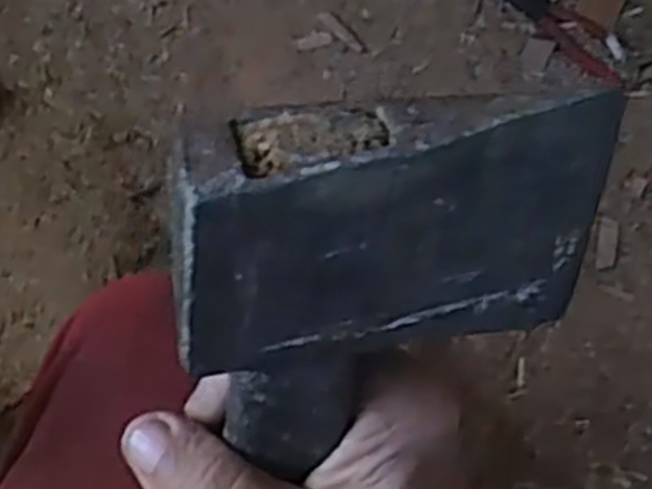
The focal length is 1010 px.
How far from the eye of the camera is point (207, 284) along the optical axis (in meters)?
0.233

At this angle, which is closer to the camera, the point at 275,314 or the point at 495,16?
the point at 275,314

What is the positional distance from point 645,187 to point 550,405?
275mm

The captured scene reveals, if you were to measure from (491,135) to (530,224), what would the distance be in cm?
3.5

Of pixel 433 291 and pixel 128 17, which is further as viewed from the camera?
pixel 128 17

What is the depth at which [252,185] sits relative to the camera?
0.221 m

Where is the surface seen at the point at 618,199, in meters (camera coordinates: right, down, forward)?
(0.337, -0.052, 1.153)

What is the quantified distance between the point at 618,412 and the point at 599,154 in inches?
38.80

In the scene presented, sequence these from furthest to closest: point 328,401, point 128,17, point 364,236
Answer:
1. point 128,17
2. point 328,401
3. point 364,236

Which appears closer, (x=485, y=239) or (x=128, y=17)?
(x=485, y=239)

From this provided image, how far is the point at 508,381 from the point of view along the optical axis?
117.5 centimetres

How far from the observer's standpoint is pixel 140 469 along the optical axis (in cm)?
29.1

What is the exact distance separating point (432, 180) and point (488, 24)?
0.956m

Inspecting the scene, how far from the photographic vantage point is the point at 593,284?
114.8cm

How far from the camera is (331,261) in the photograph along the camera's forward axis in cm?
24.0

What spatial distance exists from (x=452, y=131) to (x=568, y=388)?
984 millimetres

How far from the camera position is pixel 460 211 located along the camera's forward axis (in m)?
0.245

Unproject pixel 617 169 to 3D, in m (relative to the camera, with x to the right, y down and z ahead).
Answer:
(0.334, -0.085, 1.148)

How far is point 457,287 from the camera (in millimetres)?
263

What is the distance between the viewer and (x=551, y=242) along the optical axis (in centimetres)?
26.7

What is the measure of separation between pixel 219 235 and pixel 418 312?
6.6 cm

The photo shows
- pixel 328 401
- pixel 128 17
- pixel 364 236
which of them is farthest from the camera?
pixel 128 17

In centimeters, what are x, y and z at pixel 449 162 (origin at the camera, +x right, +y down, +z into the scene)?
(2.9, -1.9, 23.3)
